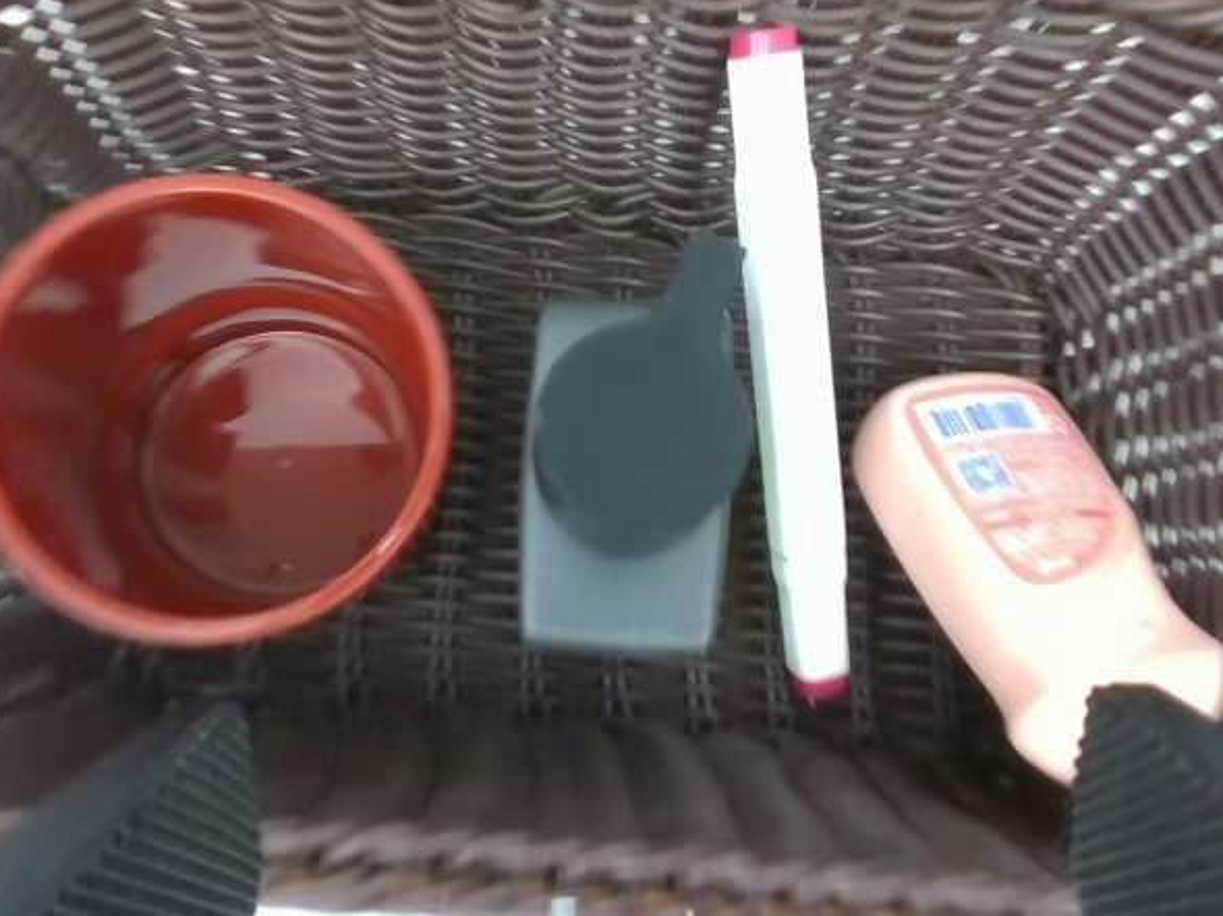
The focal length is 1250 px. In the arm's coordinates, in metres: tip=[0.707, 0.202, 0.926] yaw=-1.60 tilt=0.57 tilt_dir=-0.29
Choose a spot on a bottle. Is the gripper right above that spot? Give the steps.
Bottle: at (998, 506)
Spot straight below the gripper: (517, 664)
Offset right in the picture: about 0.090 m
Offset up in the picture: about 0.032 m
Picture right, in the arm's axes = (cos(yaw), sin(yaw)) = (cos(-1.60), sin(-1.60)) = (-0.029, -1.000)
Picture up, in the arm's axes = (-sin(yaw), cos(yaw)) = (1.000, -0.029)
Move = offset right * picture right + offset up * picture up = 0.090 * (-0.029, -1.000) + 0.032 * (1.000, -0.029) = (0.029, -0.091) m
Goal = tip + move = (0.707, 0.202) + (0.029, -0.091) = (0.736, 0.111) m
Length of the move = sqrt(0.029^2 + (-0.091)^2) = 0.096 m
Lined up (within 0.02 m)? 0.096 >= 0.02, so no
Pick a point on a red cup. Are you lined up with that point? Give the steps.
Red cup: at (206, 407)
Spot straight below the gripper: (517, 664)
Offset right in the picture: about -0.074 m
Offset up in the picture: about 0.062 m
Picture right, in the arm's axes = (cos(yaw), sin(yaw)) = (cos(-1.60), sin(-1.60)) = (-0.029, -1.000)
Picture up, in the arm's axes = (-sin(yaw), cos(yaw)) = (1.000, -0.029)
Move = offset right * picture right + offset up * picture up = -0.074 * (-0.029, -1.000) + 0.062 * (1.000, -0.029) = (0.064, 0.072) m
Goal = tip + move = (0.707, 0.202) + (0.064, 0.072) = (0.771, 0.274) m
Length of the move = sqrt(0.064^2 + 0.072^2) = 0.096 m
Lined up (within 0.02 m)? 0.096 >= 0.02, so no
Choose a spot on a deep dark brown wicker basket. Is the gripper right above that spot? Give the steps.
Deep dark brown wicker basket: at (1047, 123)
Spot straight below the gripper: (517, 664)
Offset right in the picture: about 0.111 m
Offset up in the picture: about 0.117 m
Picture right, in the arm's axes = (cos(yaw), sin(yaw)) = (cos(-1.60), sin(-1.60)) = (-0.029, -1.000)
Picture up, in the arm's axes = (-sin(yaw), cos(yaw)) = (1.000, -0.029)
Move = offset right * picture right + offset up * picture up = 0.111 * (-0.029, -1.000) + 0.117 * (1.000, -0.029) = (0.114, -0.114) m
Goal = tip + move = (0.707, 0.202) + (0.114, -0.114) = (0.821, 0.088) m
Length of the move = sqrt(0.114^2 + (-0.114)^2) = 0.161 m
Lined up (within 0.02 m)? 0.161 >= 0.02, so no
